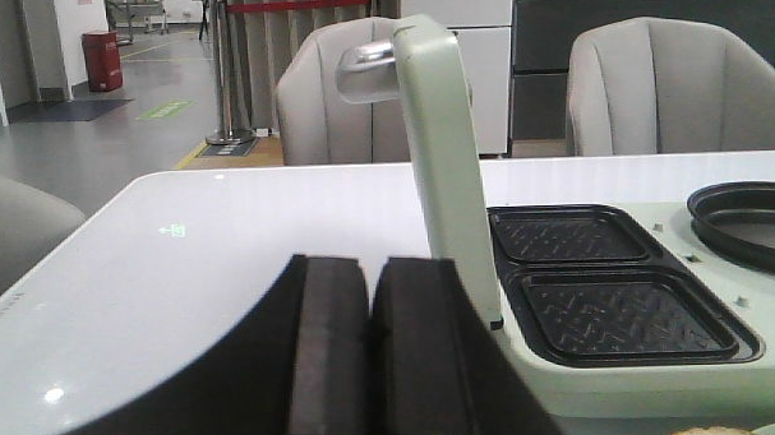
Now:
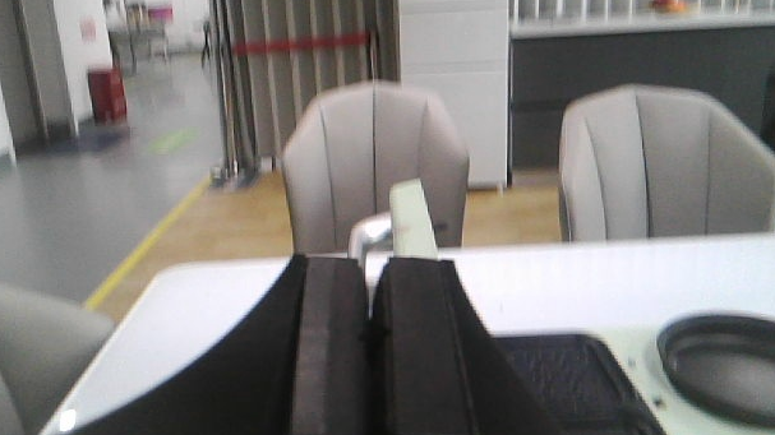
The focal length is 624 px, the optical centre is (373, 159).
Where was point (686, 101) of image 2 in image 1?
[702, 28]
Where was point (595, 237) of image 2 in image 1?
hidden
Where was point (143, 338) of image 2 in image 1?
[117, 227]
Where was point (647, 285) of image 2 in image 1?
[666, 185]
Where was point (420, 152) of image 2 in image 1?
hidden
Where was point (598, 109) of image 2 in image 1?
[609, 35]
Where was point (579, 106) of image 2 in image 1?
[589, 35]
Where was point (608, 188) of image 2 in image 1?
[618, 118]
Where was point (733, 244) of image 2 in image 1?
[756, 152]
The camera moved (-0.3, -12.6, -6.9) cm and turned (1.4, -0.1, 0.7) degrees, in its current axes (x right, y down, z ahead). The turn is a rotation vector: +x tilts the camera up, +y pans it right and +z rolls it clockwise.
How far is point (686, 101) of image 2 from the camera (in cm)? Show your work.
In image 1: (702, 28)
Lens distortion: small
Without the rotation = (702, 28) rotated by (-1.4, 0.1, -0.7) degrees = (700, 40)
Disparity in y = 40 - 101 = -61 px
Pixels from centre = 40 - 159 = -119 px
Depth = (focal length * move down - pixels from centre * move ahead) / disparity = (624 * (-12.6) - (-119) * (-6.9)) / (-61) = (-7862.4 - 821.1) / (-61) = -8683.5 / (-61) = 142.4 cm
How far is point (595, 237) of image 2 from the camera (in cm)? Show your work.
In image 1: hidden, so can't triangulate
Estimated depth ≈ 139.3 cm
